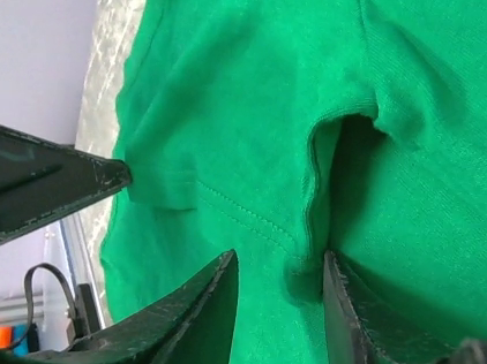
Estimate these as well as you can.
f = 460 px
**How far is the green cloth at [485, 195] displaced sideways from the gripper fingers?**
1.9 in to the right.

